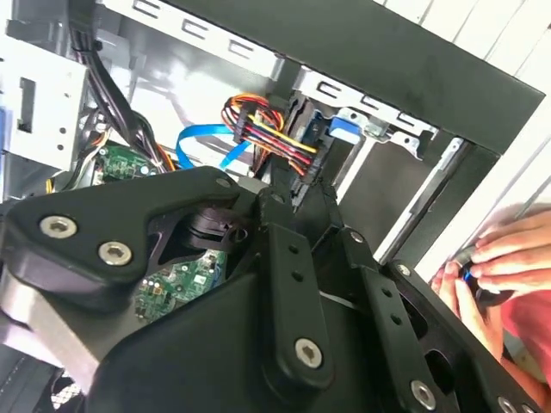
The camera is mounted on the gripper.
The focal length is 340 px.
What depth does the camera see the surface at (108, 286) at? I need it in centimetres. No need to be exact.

6 centimetres.

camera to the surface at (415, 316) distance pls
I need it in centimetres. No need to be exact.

11 centimetres.

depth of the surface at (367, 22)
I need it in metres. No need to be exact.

0.15 metres.

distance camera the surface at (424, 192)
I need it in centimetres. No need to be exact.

20 centimetres.

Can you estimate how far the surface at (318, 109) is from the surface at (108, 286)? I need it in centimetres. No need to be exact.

16 centimetres.

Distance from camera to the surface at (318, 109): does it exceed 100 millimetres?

Yes.

